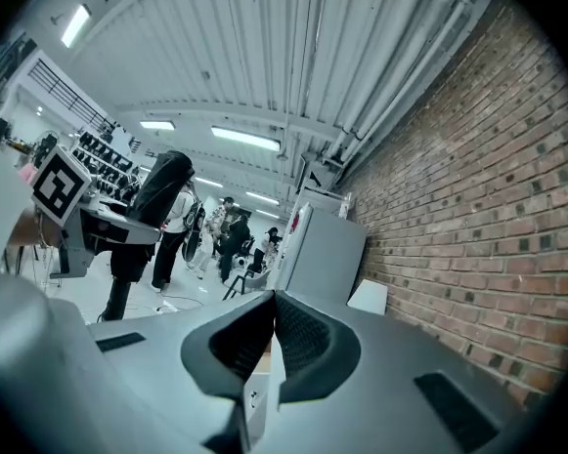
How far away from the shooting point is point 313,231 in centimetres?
107.7

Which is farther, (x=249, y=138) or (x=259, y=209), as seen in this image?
(x=259, y=209)

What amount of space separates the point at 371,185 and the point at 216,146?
337.9 centimetres

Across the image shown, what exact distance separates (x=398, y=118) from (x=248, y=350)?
177.0 centimetres

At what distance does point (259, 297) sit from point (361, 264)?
1.277 metres

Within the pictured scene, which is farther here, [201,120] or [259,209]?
[259,209]

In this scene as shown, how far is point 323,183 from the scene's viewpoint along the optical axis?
2.612 metres

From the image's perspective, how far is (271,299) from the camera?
0.333 feet

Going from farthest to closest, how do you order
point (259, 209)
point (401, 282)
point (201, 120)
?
point (259, 209), point (201, 120), point (401, 282)

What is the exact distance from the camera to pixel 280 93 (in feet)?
4.743

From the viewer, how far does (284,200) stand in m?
4.189

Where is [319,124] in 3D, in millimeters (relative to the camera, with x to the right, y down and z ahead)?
(487, -1372, 1711)

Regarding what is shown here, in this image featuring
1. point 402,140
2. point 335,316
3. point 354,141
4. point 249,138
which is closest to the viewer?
point 335,316

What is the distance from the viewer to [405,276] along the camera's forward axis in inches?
26.22

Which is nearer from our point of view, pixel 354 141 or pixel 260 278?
pixel 354 141

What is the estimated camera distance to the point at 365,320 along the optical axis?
2.64 inches

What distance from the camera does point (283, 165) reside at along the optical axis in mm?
3118

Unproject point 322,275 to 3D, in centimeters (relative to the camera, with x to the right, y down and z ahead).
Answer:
(28.0, 35.9, 104.4)

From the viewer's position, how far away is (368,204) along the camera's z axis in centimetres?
134.0

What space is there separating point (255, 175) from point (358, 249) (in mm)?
3198

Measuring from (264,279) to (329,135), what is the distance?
2064 millimetres

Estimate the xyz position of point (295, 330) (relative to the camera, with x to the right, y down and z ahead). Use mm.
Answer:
(8, 67, 85)

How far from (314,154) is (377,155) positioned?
117.8cm
